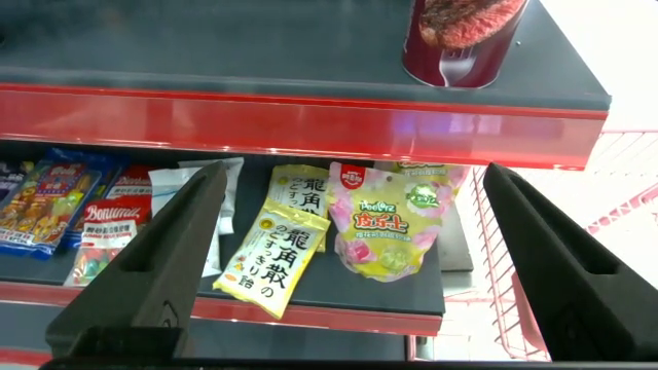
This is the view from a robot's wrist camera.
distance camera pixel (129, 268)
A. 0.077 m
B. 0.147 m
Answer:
A
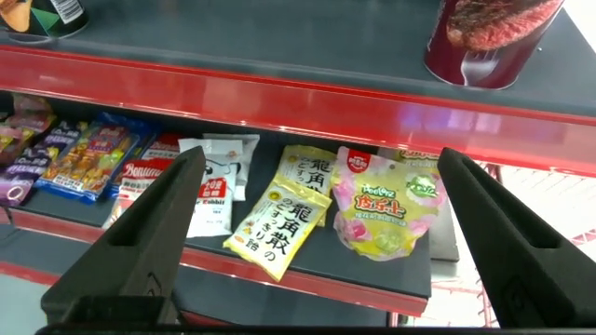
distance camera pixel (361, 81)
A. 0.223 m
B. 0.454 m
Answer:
A
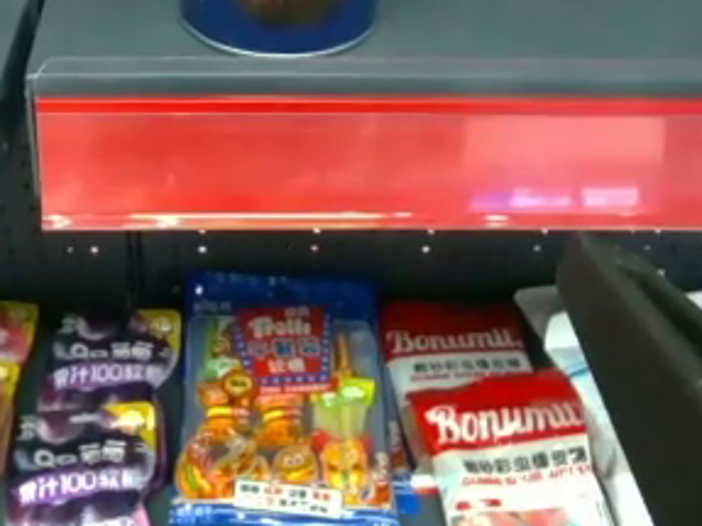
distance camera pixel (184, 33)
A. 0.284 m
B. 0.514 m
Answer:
A
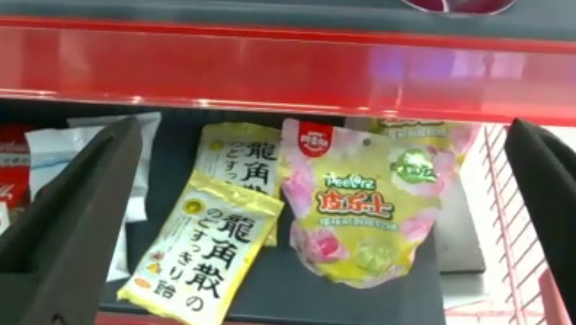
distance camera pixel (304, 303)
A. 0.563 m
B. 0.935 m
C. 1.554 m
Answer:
A
